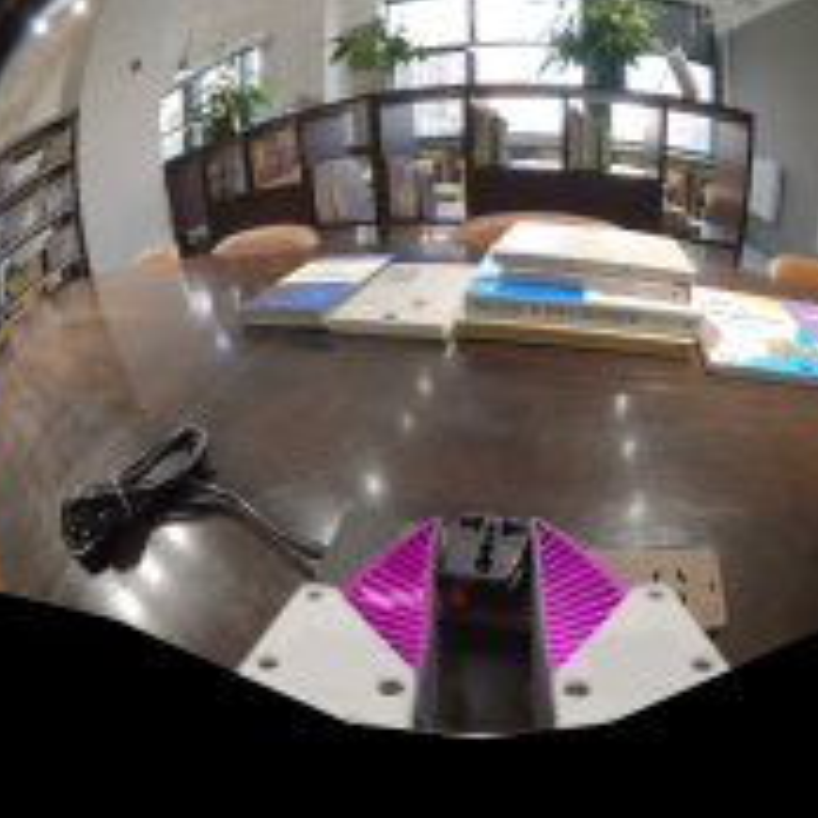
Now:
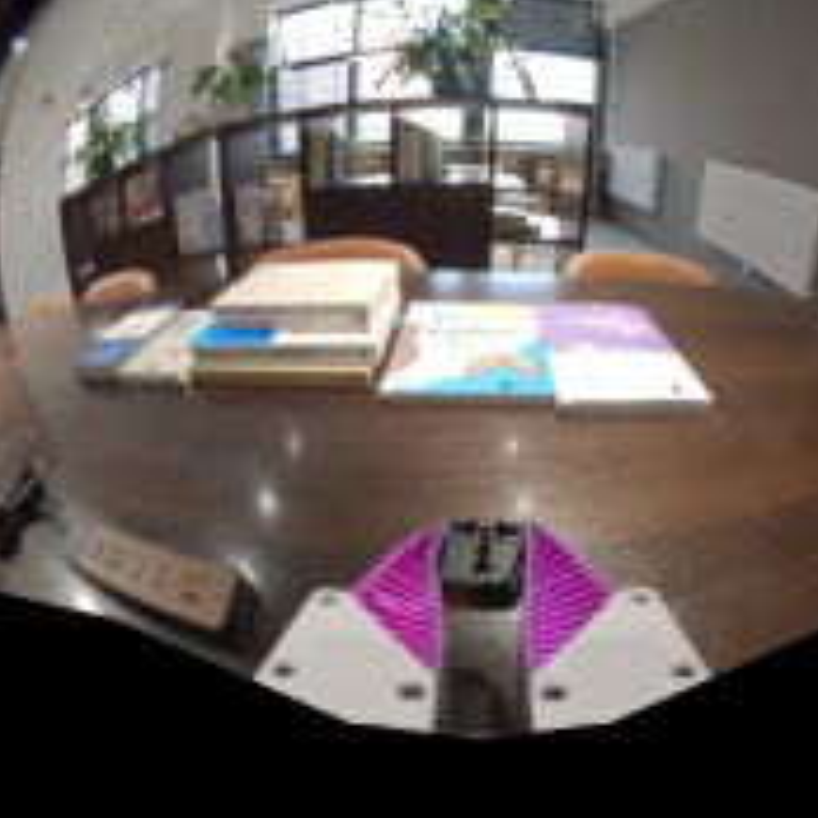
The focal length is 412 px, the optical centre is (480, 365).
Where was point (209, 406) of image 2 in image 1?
[505, 366]
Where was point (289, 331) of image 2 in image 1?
[599, 291]
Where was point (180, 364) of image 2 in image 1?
[437, 315]
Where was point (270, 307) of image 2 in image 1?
[580, 263]
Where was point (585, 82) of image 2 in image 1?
[702, 87]
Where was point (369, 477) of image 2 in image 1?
[745, 445]
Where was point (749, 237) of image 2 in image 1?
out of view
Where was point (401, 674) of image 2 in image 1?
on the gripper
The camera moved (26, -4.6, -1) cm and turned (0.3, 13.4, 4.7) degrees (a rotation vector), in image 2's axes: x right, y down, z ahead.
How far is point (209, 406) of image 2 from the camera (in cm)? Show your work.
Same point in image 1: (505, 366)
Lens distortion: too large to triangulate
Estimated depth ≈ 42.2 cm
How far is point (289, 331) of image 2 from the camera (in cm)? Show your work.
Same point in image 1: (599, 291)
Lens distortion: too large to triangulate
Estimated depth ≈ 48.0 cm
